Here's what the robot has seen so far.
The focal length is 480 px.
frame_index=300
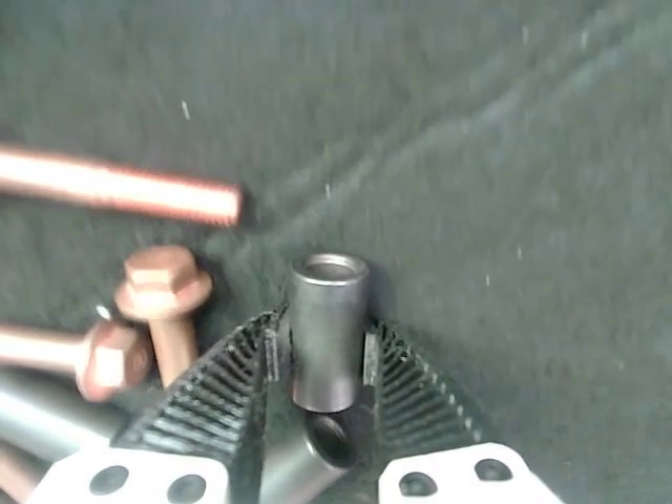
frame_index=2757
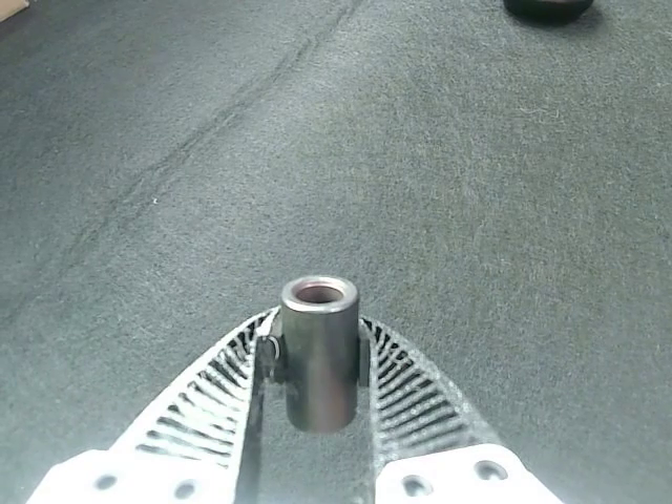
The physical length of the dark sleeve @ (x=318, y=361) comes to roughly four centimetres.
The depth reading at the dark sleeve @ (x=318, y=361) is twelve centimetres.
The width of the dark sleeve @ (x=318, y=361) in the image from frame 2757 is two centimetres.
